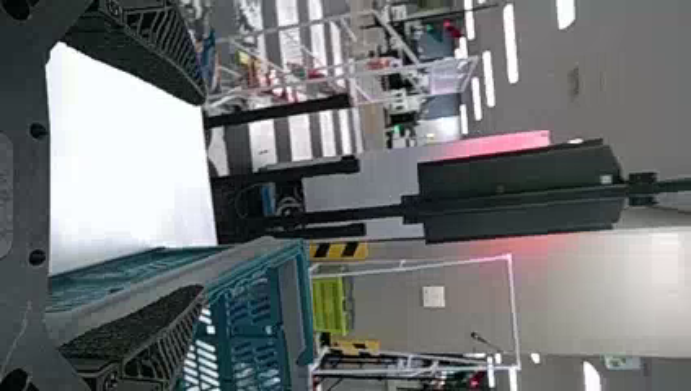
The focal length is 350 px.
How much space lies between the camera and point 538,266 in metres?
2.00

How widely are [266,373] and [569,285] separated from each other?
2.00 metres

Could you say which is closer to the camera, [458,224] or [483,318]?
[458,224]

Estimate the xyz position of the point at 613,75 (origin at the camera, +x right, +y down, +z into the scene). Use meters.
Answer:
(2.238, -0.990, 2.918)

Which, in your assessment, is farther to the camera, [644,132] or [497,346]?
[644,132]

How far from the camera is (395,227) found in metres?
2.20

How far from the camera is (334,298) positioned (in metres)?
1.96

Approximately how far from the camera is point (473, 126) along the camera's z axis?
7.51 m

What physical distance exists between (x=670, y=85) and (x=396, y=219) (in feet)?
6.60

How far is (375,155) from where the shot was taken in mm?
2244

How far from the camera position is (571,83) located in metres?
3.65

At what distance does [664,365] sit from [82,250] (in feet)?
11.42

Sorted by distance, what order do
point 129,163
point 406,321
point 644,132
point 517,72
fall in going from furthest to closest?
point 517,72 > point 644,132 > point 406,321 > point 129,163

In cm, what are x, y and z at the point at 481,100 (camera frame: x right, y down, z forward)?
(274.3, -189.8, 710.2)

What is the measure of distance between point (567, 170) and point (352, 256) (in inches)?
51.23

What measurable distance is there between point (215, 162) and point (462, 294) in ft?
5.51

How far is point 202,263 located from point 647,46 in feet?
11.02

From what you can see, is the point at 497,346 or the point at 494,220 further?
the point at 497,346

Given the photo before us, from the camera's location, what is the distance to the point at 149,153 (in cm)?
56.5

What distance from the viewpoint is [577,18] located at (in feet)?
11.55

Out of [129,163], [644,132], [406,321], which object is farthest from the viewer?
[644,132]

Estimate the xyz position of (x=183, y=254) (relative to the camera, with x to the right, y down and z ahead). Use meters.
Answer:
(-0.220, 0.083, 0.477)

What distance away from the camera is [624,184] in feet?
3.92
